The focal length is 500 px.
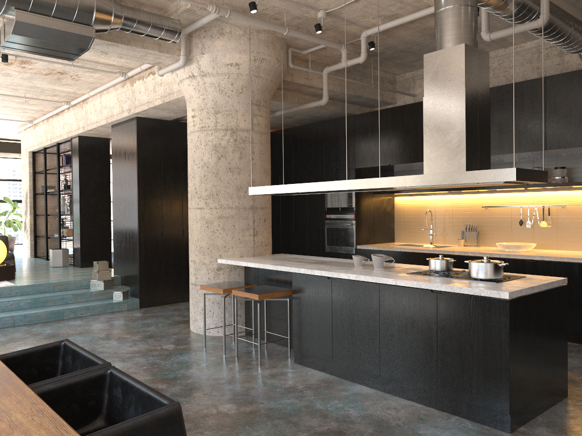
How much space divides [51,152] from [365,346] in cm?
1075

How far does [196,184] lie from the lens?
20.4 feet

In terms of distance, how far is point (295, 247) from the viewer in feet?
29.8

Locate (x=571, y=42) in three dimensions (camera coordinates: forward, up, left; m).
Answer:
(5.56, 1.94, -3.09)

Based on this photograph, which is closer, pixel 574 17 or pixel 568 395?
pixel 568 395

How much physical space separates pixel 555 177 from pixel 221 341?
4.67m

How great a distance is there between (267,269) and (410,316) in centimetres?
223

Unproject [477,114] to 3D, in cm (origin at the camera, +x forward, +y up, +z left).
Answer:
(399, 82, -148)

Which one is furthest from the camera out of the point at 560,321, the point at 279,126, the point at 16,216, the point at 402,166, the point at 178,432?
the point at 16,216

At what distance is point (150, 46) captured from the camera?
563 cm

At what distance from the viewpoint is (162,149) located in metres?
8.18

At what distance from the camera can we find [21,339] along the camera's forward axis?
19.8 feet

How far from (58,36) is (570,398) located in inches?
207

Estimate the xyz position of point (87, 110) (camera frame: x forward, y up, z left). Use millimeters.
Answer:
(9111, 1937, 3683)

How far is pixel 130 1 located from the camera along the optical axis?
545 centimetres

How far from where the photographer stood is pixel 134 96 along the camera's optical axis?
24.9ft

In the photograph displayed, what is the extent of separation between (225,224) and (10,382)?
394cm

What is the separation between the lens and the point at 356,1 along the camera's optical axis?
18.1 feet

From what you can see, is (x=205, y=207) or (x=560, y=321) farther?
(x=205, y=207)

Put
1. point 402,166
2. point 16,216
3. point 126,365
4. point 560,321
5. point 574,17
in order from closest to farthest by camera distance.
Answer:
point 560,321
point 126,365
point 574,17
point 402,166
point 16,216

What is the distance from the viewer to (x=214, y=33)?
19.1ft

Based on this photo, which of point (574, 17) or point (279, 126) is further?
point (279, 126)

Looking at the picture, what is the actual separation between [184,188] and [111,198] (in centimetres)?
903
